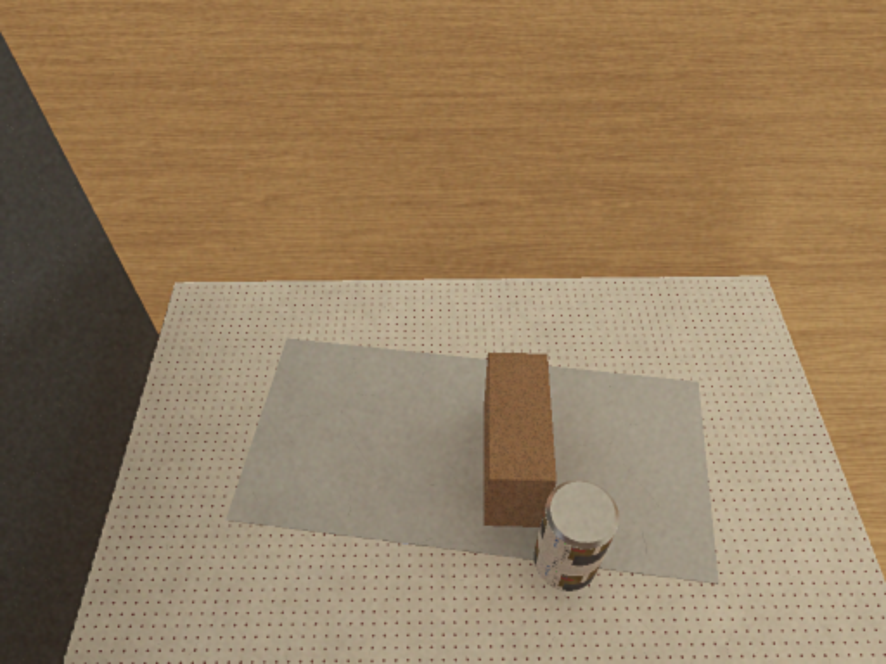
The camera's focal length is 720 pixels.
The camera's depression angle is 52°.
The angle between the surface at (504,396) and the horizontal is 0°.
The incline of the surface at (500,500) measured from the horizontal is 90°.
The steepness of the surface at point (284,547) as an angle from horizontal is 0°.
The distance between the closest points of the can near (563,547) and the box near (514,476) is 0.7 cm.
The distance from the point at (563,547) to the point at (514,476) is 7.8 cm.
